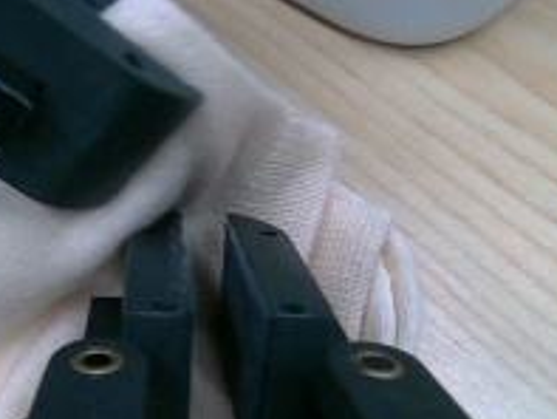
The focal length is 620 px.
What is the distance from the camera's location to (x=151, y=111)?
7.1 cm

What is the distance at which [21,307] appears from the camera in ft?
0.27

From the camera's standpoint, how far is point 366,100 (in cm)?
15.8

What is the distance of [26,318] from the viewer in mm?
86

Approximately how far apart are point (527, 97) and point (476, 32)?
23mm

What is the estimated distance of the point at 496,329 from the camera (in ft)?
0.43

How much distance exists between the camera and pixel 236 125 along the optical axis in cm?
9.9

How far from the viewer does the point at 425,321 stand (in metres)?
0.13

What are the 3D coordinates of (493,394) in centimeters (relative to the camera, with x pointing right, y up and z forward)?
(3.9, -3.5, 12.4)

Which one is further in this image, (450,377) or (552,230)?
(552,230)

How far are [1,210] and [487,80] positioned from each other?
0.13 metres

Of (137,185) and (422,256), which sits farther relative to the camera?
(422,256)

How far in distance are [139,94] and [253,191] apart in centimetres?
3.5

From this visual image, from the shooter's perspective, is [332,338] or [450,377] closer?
[332,338]

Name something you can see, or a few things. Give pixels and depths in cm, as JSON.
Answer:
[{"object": "cloth", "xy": [4, 259], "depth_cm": 7.6}]

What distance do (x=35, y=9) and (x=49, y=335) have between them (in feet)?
0.17

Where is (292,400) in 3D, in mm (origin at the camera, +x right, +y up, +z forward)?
(2, -23, 75)

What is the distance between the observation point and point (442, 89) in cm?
16.2
